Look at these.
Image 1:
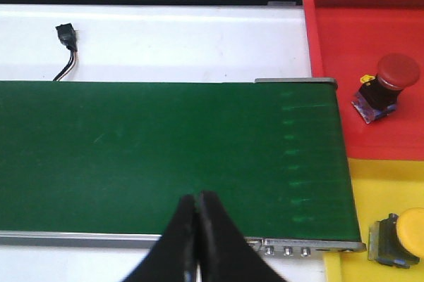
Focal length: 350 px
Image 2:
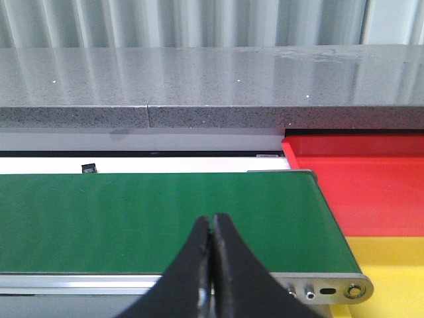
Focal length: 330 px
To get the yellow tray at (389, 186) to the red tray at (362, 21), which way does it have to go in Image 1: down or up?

Up.

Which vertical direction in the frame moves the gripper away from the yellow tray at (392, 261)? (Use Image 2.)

Up.

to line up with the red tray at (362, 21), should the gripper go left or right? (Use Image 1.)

Right.

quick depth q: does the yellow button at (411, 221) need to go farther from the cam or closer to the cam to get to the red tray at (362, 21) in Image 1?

Farther.

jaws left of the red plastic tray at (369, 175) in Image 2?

Yes.

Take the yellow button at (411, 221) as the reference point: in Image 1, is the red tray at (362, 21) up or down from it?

Up.

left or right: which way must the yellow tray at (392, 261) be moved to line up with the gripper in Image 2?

Left.

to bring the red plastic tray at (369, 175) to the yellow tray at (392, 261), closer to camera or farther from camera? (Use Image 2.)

Closer.

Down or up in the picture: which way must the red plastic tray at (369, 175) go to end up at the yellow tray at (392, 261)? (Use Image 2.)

Down.

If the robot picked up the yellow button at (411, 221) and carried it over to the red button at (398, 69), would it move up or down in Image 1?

Up.

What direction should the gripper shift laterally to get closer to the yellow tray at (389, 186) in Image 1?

Right.

